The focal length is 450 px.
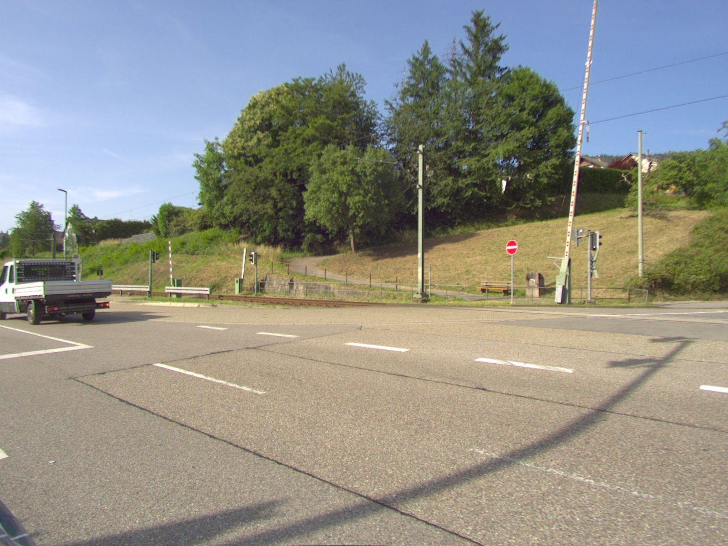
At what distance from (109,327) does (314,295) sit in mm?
17213

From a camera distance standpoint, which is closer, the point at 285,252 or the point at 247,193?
the point at 247,193

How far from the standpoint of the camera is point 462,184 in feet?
138

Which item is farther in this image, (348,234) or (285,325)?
(348,234)

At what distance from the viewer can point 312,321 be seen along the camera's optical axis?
14275 mm

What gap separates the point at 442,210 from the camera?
42.3 metres

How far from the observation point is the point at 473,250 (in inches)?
1346

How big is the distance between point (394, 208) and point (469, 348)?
27766 mm

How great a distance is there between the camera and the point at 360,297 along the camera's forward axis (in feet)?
90.6

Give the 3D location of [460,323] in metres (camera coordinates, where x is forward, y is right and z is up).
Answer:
(12.90, 2.68, -1.39)

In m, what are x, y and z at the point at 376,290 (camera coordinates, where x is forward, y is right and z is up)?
(27.37, 0.73, -1.03)

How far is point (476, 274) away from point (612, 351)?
833 inches

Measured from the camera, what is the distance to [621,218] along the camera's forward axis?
35874 mm

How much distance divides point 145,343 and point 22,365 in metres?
2.70

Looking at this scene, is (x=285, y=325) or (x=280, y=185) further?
(x=280, y=185)

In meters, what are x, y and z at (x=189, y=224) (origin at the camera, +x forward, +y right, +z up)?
(57.09, -22.42, 6.03)

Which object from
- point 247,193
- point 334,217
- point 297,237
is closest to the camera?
point 334,217

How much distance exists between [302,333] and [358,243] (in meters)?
26.6

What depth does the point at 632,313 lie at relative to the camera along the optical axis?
15995 millimetres

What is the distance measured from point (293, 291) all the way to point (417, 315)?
18020mm

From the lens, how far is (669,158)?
39.1 metres

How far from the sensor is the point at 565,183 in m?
49.7

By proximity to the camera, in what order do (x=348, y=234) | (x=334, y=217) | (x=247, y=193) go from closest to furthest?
1. (x=334, y=217)
2. (x=348, y=234)
3. (x=247, y=193)
